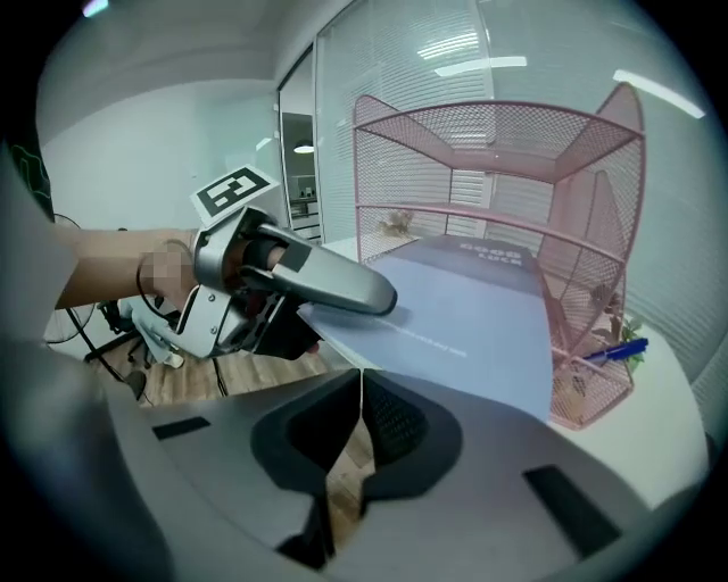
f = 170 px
Distance (the surface at (350, 237), the surface at (250, 240)) ... 1027 millimeters
camera-to-surface at (250, 240) distance ... 103 millimeters
lens-to-surface at (507, 189) distance ... 400 millimeters
